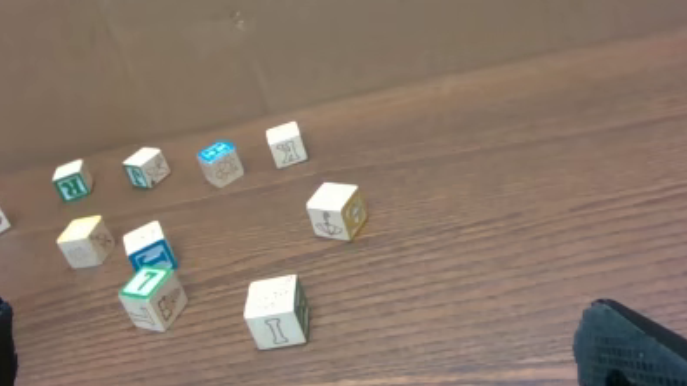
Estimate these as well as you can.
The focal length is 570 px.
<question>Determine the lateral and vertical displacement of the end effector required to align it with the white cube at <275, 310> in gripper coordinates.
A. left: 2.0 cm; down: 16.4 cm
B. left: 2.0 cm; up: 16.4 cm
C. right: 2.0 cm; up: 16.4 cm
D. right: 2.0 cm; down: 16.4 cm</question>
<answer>A.</answer>
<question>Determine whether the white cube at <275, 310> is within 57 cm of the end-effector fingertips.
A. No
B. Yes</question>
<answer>B.</answer>
